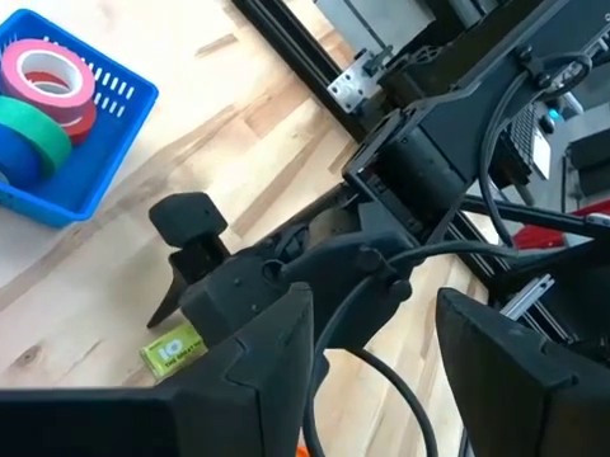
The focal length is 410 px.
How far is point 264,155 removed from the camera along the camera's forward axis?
1.951 feet

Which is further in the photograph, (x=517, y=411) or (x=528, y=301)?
(x=528, y=301)

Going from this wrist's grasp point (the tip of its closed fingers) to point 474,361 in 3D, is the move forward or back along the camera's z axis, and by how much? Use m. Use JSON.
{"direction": "back", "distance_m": 0.028}

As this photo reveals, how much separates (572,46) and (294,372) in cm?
29.5

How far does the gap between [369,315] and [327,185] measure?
436 millimetres

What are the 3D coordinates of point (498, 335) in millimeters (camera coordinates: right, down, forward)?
(36, 20, 73)

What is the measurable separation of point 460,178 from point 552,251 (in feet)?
1.73

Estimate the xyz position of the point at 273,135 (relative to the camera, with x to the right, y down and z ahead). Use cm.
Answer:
(-4.5, -14.0, 62.4)

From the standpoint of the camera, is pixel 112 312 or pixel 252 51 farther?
pixel 252 51

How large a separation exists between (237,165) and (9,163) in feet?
0.93

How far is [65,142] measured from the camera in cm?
33.1

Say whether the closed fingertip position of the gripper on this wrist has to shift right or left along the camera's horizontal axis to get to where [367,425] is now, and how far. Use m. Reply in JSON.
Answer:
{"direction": "right", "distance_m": 0.050}

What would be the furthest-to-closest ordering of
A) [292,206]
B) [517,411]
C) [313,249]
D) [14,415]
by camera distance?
1. [292,206]
2. [313,249]
3. [517,411]
4. [14,415]

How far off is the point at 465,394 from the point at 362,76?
784 millimetres

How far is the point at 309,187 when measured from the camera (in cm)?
61.9

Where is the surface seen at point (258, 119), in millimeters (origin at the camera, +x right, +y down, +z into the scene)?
(-67, -161, 619)

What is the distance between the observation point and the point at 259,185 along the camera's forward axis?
0.56m

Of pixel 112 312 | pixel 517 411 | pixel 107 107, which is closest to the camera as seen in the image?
pixel 517 411

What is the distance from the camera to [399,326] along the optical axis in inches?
24.21

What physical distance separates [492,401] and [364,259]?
13.6cm

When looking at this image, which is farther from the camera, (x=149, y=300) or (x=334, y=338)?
(x=149, y=300)

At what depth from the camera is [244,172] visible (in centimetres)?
55.7

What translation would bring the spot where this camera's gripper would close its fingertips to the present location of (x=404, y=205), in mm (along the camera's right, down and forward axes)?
(45, -36, 153)

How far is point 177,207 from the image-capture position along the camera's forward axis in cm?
31.0

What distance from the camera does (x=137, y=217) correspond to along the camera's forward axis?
388 millimetres

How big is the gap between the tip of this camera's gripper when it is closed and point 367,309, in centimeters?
11.2

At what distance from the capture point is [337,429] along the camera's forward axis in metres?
0.42
